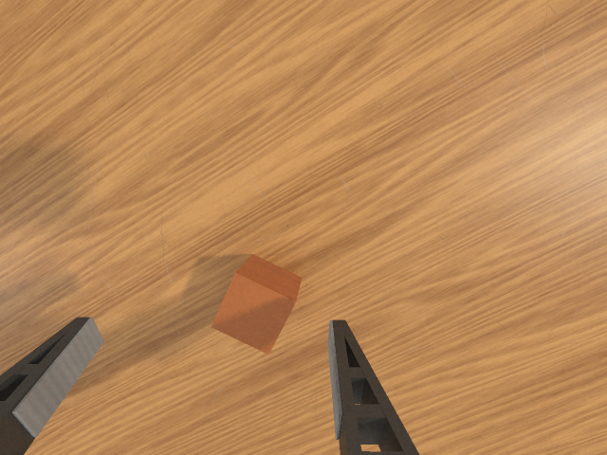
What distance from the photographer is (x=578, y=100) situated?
0.120m

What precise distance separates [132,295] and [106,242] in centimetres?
3.0

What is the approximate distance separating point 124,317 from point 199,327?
0.041 metres

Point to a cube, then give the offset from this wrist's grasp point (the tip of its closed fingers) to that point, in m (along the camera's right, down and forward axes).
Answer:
[258, 303], offset (0.012, -0.004, 0.020)

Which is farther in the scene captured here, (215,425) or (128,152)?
(215,425)

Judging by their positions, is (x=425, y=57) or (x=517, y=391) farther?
(x=517, y=391)

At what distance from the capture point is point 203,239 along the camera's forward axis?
14.4cm

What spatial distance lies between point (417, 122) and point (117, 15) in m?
0.138

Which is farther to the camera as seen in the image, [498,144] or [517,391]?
[517,391]

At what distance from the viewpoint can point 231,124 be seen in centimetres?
13.3

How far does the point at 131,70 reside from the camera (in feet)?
0.431

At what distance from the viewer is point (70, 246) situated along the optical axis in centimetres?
15.1

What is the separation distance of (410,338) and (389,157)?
8.9cm

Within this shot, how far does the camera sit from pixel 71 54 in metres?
0.132

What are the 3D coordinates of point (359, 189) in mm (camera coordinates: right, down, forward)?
(26, -17, 133)

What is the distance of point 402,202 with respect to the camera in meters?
0.133

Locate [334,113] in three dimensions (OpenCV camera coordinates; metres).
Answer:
(0.013, -0.050, 0.128)

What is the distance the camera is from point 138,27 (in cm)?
12.8
